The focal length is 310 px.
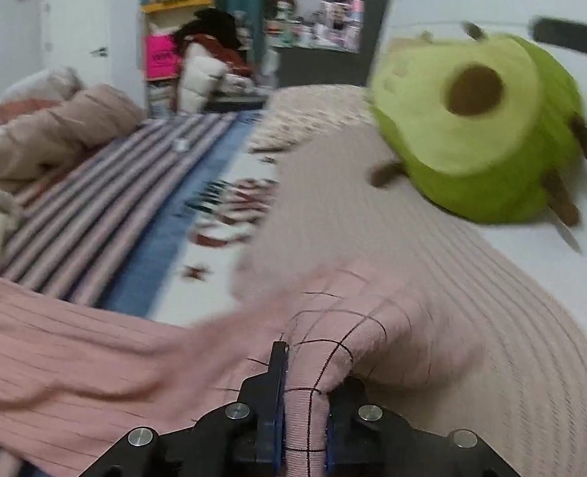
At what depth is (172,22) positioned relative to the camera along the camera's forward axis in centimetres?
208.4

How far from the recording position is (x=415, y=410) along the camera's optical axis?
142mm

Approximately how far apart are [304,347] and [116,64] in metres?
3.34

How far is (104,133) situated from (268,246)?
2.764 ft

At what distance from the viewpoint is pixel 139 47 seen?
2.28 m

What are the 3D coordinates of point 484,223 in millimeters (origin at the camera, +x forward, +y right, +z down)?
(318, 224, -23)

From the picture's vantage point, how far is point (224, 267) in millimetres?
386

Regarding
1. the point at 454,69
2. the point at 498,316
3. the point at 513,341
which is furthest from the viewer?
the point at 454,69

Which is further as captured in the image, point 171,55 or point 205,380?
point 171,55

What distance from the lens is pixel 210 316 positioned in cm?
31.9

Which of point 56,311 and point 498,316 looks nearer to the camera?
point 498,316

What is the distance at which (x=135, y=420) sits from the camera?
202 mm

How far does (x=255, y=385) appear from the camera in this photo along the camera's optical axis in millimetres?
87

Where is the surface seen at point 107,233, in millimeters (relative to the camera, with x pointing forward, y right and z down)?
(459, -312, -15)

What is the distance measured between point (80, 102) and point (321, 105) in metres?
0.74

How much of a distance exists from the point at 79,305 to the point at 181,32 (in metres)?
2.06

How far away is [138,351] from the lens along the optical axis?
25.5 centimetres
